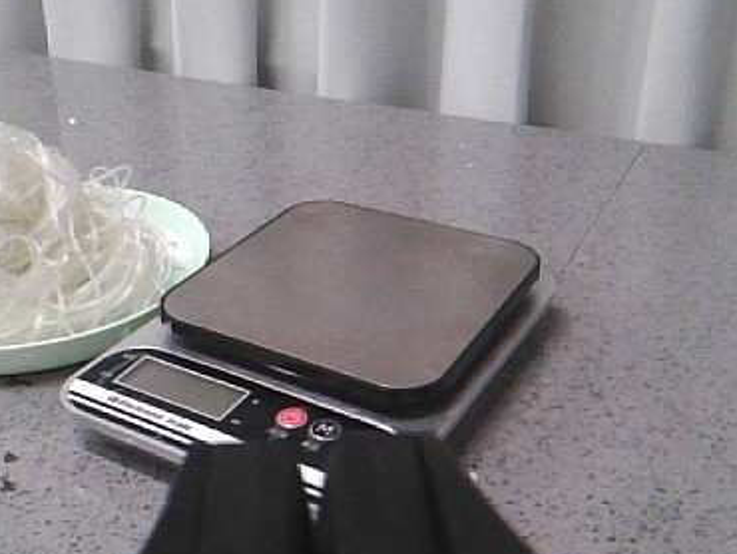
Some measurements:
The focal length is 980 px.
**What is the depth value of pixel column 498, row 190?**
646 millimeters

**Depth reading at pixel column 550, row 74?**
763 millimeters

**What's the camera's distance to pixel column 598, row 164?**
693 millimeters

